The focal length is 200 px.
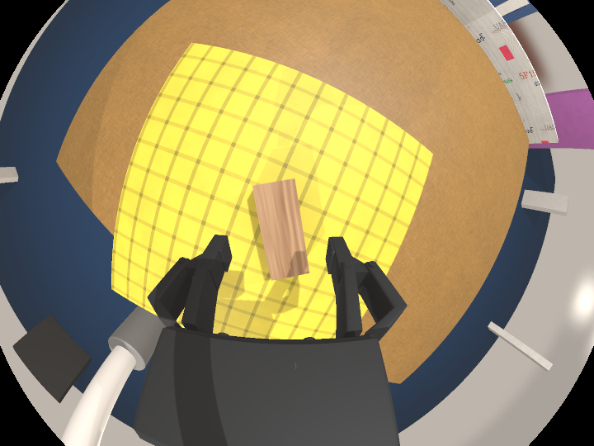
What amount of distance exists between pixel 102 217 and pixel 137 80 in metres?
0.208

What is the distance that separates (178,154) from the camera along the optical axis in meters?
0.203

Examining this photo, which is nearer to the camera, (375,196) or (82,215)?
(375,196)

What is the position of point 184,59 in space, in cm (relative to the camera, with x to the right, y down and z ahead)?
(-15.3, -22.2, 17.7)

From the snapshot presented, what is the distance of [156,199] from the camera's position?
208 millimetres

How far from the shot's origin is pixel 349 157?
0.767ft

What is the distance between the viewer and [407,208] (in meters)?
0.259

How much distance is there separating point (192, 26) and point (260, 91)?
0.590 feet

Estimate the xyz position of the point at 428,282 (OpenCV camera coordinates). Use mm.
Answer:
(236, 107, 293)

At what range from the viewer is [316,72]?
8.20 inches

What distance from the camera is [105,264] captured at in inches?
32.28

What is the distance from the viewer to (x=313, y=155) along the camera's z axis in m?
0.228

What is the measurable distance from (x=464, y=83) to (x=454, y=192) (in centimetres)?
25.4

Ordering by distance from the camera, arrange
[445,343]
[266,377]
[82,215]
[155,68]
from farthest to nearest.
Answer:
[445,343] > [82,215] > [155,68] > [266,377]

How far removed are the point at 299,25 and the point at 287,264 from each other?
33.1 centimetres

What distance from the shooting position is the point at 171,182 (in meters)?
0.208

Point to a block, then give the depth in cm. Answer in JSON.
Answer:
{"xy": [281, 228], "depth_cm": 19.9}

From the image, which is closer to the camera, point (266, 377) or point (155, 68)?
point (266, 377)
